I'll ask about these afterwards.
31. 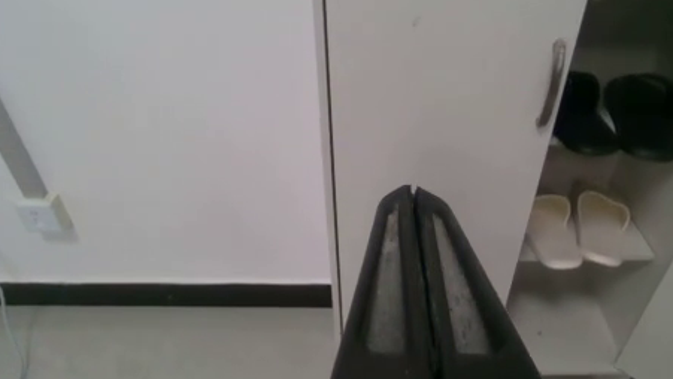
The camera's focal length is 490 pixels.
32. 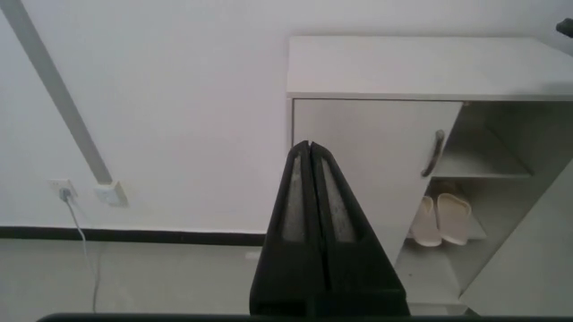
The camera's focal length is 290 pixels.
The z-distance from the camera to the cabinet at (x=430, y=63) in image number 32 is five hundred twenty-six millimetres.
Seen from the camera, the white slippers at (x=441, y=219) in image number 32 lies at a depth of eight hundred two millimetres.
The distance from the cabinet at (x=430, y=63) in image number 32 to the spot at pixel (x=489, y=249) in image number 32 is five hundred forty-four millimetres.
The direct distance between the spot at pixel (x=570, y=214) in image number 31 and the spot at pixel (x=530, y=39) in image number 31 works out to four hundred sixty millimetres.
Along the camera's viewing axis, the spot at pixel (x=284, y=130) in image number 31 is nine hundred eleven millimetres out.
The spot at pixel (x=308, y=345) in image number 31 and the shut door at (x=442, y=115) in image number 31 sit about seven hundred fourteen millimetres from each other.
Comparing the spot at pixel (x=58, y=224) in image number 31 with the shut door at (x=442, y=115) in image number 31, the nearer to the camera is the shut door at (x=442, y=115) in image number 31.
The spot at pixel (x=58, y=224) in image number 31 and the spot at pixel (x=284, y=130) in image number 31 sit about five hundred twenty millimetres from each other.
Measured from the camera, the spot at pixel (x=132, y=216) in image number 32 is one thousand ninety millimetres away.
